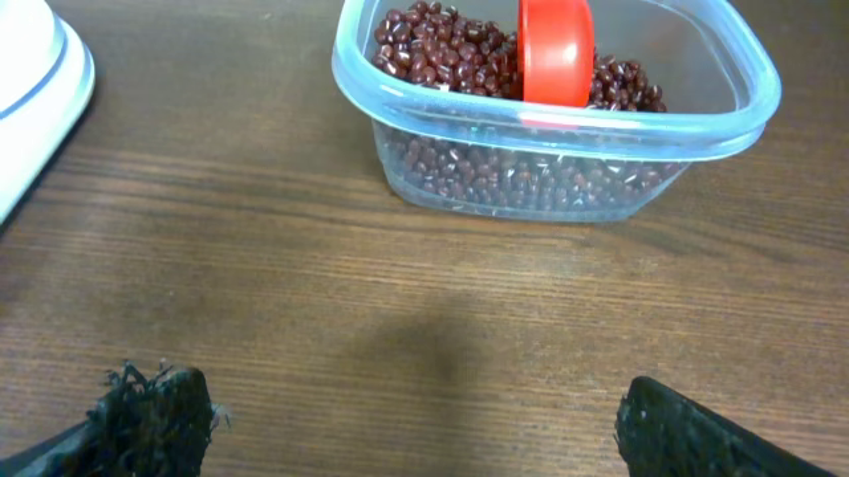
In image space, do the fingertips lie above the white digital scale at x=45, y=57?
no
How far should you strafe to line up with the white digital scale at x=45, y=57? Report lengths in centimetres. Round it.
left 18 cm
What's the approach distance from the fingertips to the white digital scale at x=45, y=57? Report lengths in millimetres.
147 mm
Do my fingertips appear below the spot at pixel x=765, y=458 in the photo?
no
